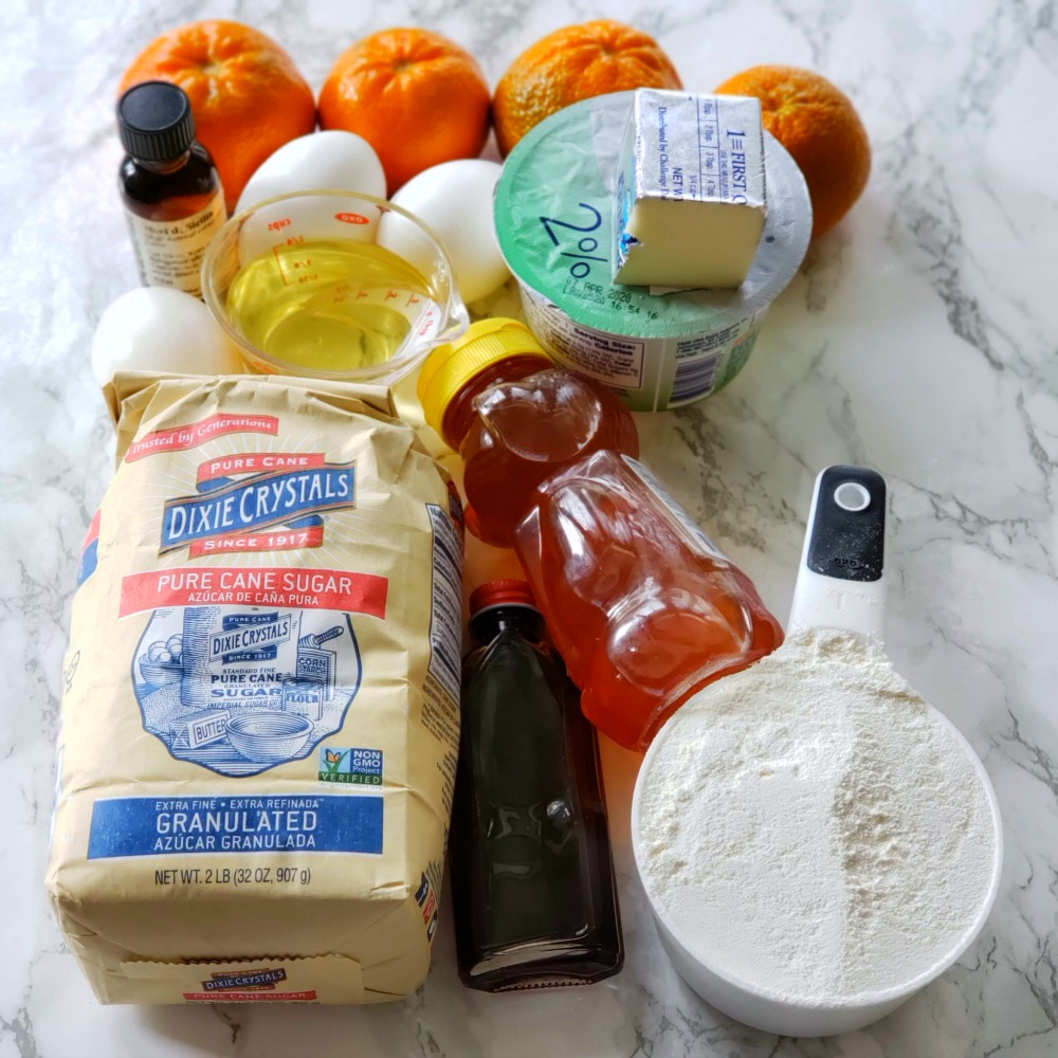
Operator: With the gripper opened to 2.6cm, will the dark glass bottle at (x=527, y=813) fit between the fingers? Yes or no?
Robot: No
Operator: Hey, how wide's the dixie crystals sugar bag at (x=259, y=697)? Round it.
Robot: 10cm
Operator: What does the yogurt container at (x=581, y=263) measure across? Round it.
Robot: 9cm
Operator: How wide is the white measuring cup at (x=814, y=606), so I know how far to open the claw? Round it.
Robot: 9cm
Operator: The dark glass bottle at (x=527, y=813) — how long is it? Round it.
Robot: 11cm
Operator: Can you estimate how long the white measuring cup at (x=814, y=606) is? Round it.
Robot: 15cm
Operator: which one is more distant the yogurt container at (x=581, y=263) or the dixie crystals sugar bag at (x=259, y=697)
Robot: The yogurt container
